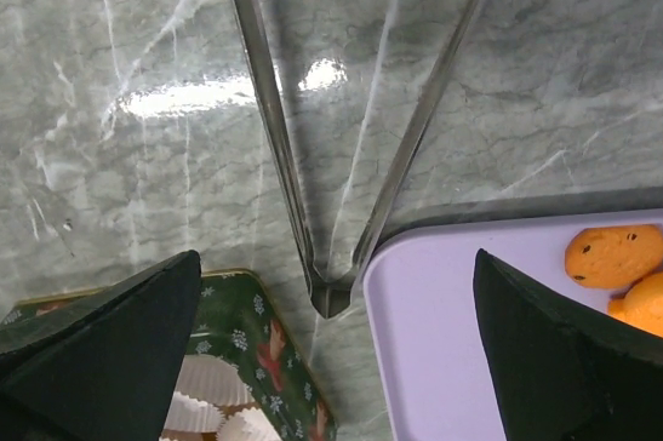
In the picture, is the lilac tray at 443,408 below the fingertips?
yes
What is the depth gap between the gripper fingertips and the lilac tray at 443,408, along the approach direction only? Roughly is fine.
2 cm
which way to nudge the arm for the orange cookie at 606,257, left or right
right
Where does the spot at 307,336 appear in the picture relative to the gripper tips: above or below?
below
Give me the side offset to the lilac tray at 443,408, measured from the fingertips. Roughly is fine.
7 cm right
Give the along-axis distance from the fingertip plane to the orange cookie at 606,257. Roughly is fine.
4 cm
